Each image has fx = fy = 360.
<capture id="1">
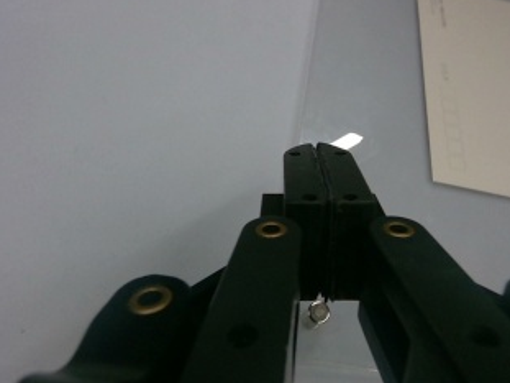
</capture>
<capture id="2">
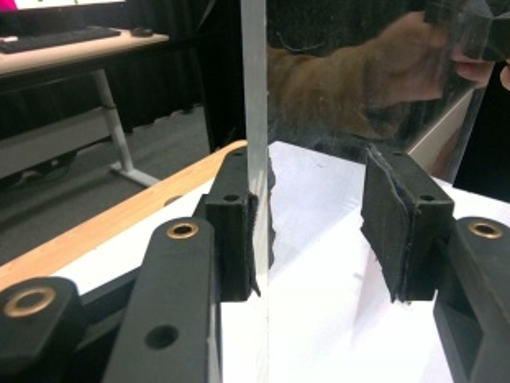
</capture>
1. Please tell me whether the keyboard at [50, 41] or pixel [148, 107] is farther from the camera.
Farther: pixel [148, 107]
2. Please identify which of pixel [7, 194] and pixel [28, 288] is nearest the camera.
That would be pixel [28, 288].
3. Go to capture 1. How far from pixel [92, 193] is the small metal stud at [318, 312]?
Looks like 103 mm.
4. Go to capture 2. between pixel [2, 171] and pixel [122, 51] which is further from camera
My answer is pixel [2, 171].
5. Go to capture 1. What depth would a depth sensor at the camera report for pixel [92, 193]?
It's 154 mm away.
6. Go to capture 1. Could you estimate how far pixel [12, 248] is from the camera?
It's roughly 141 mm from the lens.
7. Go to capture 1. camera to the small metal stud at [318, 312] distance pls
It's about 131 mm away.
